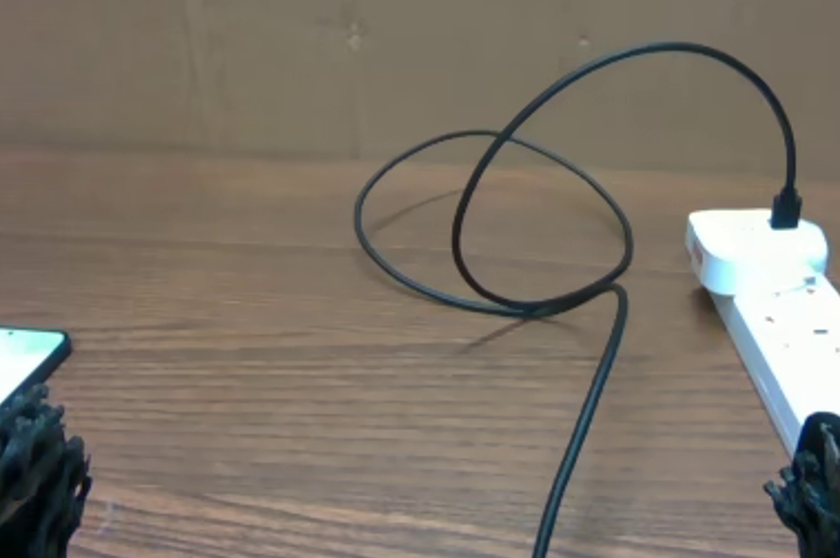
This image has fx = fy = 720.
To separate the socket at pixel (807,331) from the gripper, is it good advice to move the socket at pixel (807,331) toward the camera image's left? no
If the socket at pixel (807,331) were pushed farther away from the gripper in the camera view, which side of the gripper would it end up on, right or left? right
